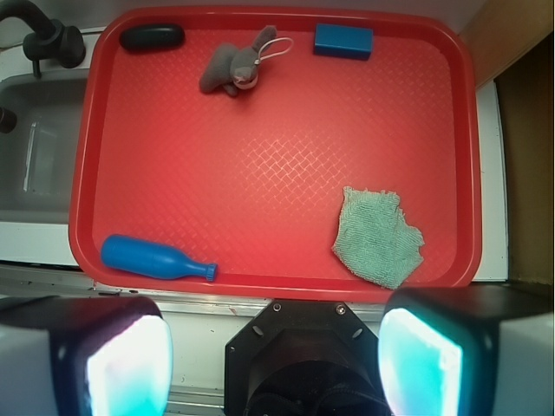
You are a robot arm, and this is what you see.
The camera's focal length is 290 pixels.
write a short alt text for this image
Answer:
A gripper's view over a red tray with a few small items spread around its edges, beside a toy-like sink.
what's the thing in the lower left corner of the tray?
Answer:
a blue bottle
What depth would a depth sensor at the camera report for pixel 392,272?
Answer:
29.7 centimetres.
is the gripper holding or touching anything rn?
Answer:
no, nothing
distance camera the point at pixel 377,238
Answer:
30.3 centimetres.
